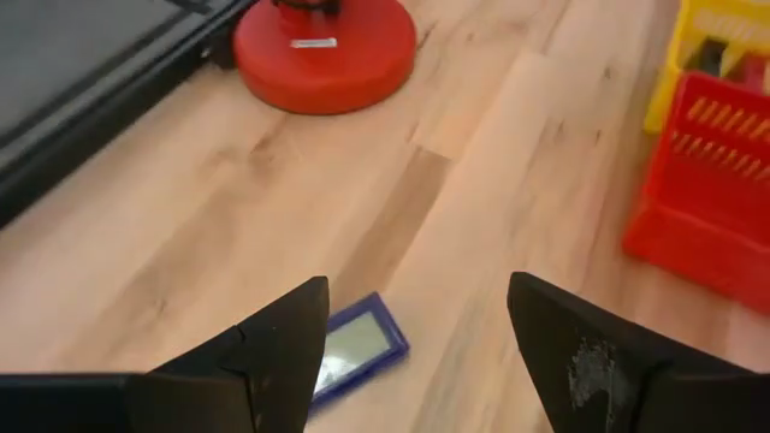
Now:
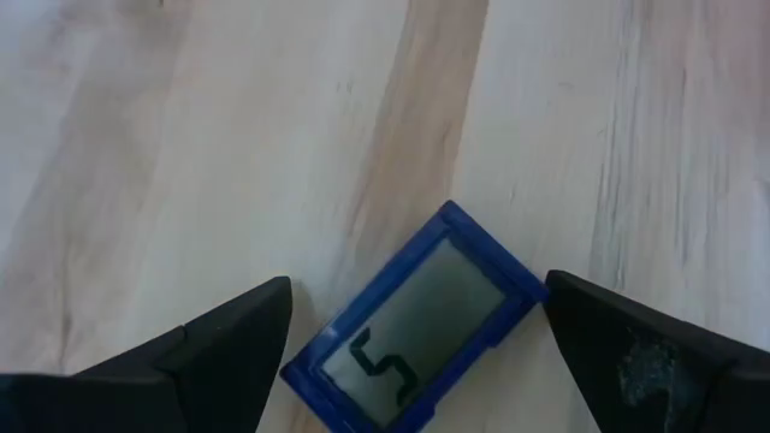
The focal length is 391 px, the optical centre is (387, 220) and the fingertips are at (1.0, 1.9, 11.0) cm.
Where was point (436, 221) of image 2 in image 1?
[365, 301]
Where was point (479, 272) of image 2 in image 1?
[381, 332]
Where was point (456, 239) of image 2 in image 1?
[374, 313]
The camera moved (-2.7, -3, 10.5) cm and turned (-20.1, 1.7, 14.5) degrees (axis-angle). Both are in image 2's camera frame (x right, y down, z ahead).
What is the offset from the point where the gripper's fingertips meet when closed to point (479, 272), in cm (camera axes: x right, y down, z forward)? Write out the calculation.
Match in image 1: (381, 332)
Lens distortion: small
Corrected for the turn = (381, 332) rotated by (20.1, -1.7, -14.5) degrees = (380, 193)
Parallax in x = 380 − 479 = -99 px
Pixels from centre = 380 − 387 = -7 px
Depth = (focal length × move right − pixels from centre × move ahead) / parallax = (391 × (-2.7) − (-7) × 10.5) / (-99) = (-1055.7 − (-73.5)) / (-99) = -982.2 / (-99) = 9.9 cm
Right of the camera = (x − centre x) × depth / focal length = (479 − 387) × 9.9 / 391 = 2.3 cm
Down from the camera = (y − centre y) × depth / focal length = (272 − 220) × 9.9 / 391 = 1.3 cm
Offset = (right, down, depth) − fingertips = (2.3, 1.3, 9.9) − (1.0, 1.9, 11.0) = (1.3, -0.6, -1.1) cm
Between the fingers? yes
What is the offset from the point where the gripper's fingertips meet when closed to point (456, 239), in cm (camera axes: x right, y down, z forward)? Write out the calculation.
Match in image 1: (374, 313)
Lens distortion: small
Corrected for the turn = (374, 313) rotated by (20.1, -1.7, -14.5) degrees = (369, 177)
Parallax in x = 369 − 456 = -87 px
Pixels from centre = 369 − 387 = -18 px
Depth = (focal length × move right − pixels from centre × move ahead) / parallax = (391 × (-2.7) − (-18) × 10.5) / (-87) = (-1055.7 − (-189)) / (-87) = -866.7 / (-87) = 10.0 cm
Right of the camera = (x − centre x) × depth / focal length = (456 − 387) × 10.0 / 391 = 1.8 cm
Down from the camera = (y − centre y) × depth / focal length = (239 − 220) × 10.0 / 391 = 0.5 cm
Offset = (right, down, depth) − fingertips = (1.8, 0.5, 10.0) − (1.0, 1.9, 11.0) = (0.8, -1.4, -1.0) cm
Between the fingers? maybe
